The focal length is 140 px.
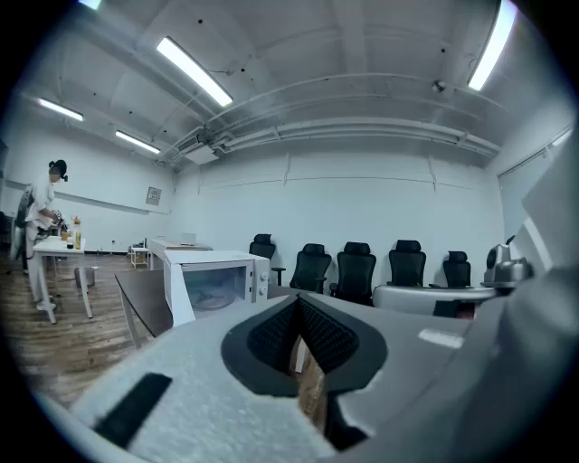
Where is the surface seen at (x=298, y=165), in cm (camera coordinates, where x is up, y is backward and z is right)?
(120.0, -238.6, 10.6)

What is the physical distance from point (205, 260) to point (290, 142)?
111.17 inches

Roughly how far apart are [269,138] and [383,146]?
196.0 centimetres

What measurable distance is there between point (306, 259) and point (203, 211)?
2931mm

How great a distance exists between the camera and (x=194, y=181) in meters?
3.55

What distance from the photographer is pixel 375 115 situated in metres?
1.71

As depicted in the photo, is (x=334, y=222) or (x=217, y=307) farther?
(x=334, y=222)

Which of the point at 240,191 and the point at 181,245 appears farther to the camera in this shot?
the point at 240,191

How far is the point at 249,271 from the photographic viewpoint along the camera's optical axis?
0.63 m

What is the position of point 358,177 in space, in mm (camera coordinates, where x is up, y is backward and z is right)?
(822, -1958, 1026)

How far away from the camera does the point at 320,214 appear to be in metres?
2.12

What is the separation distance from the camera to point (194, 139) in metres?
2.35

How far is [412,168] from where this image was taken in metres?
1.63

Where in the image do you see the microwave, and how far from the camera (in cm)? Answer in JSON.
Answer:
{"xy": [214, 278], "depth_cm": 72.0}

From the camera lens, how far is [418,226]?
1563 mm

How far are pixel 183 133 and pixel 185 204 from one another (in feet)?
6.79

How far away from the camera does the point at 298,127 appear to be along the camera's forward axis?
1790 millimetres

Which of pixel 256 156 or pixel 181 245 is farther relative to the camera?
pixel 256 156
